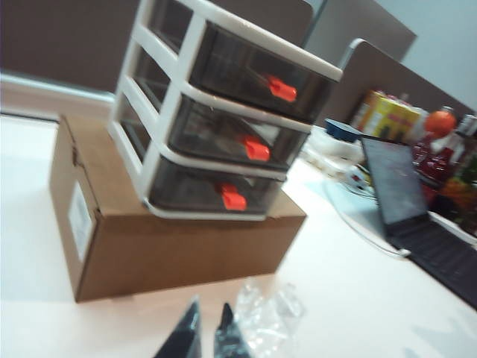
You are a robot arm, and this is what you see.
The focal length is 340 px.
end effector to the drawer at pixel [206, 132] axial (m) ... 0.19
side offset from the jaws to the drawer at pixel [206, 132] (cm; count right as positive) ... -2
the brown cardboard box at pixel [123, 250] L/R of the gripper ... left
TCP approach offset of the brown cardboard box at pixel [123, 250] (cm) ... 15
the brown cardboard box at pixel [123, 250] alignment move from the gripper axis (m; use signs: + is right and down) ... -0.09, 0.11
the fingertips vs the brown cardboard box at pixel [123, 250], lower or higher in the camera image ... lower
